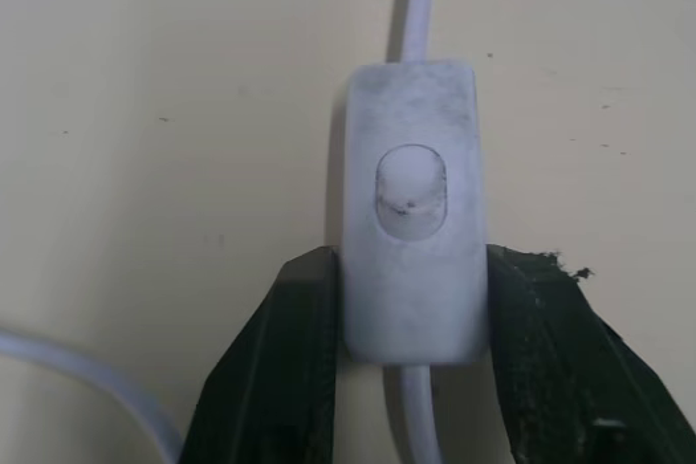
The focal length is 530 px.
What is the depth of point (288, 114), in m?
0.109
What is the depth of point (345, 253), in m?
0.094
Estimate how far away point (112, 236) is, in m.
0.106
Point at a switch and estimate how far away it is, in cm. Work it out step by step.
Pixel: (412, 214)
Edge pixels: (410, 145), (410, 240)
Apparent size = 240 - 145 = 95 px
Actual size: about 1.7 cm
Depth = focal length * actual size / apparent size = 530 * 1.7 / 95 = 9.5 cm
